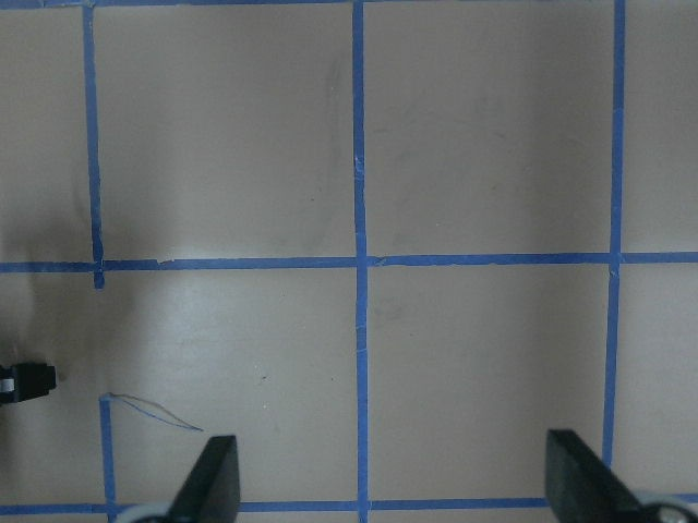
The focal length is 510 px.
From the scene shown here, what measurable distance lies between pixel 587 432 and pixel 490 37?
384 mm

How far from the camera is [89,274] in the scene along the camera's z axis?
1.558 ft

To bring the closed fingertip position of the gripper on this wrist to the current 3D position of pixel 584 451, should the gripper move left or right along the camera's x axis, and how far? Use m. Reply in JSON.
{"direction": "right", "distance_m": 0.047}

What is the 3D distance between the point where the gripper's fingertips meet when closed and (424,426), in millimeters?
350

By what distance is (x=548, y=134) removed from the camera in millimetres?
466

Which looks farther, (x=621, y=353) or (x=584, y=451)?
(x=621, y=353)

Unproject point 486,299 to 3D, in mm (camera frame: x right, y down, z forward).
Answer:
(128, 35, 479)

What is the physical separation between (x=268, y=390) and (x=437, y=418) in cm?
16.5

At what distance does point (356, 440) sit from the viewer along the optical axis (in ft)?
1.61

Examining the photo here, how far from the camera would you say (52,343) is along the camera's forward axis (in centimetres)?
48.0

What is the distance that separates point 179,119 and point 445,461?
1.344 ft

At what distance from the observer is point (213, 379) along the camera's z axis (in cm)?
48.4

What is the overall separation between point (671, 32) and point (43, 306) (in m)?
0.64

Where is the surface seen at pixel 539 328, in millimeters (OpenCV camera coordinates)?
(179, 64, 482)

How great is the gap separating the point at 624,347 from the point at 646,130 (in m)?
0.20

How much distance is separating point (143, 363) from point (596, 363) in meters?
0.43

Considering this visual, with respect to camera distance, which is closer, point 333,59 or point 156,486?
point 333,59

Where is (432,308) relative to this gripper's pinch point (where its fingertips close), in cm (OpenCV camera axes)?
(6.5, -1.3, 32.0)

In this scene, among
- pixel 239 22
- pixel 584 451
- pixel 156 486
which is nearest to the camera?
pixel 584 451

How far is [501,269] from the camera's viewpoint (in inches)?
18.78

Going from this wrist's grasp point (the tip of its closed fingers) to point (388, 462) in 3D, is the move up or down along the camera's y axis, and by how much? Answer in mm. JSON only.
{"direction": "down", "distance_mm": 138}

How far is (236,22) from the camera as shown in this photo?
45.6cm

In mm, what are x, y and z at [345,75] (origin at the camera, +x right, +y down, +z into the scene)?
(-6, -169, 461)

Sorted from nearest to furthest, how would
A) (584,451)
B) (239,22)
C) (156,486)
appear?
(584,451), (239,22), (156,486)

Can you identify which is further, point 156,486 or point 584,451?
point 156,486

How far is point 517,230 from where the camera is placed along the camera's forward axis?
1.555 feet

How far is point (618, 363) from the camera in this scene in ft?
1.59
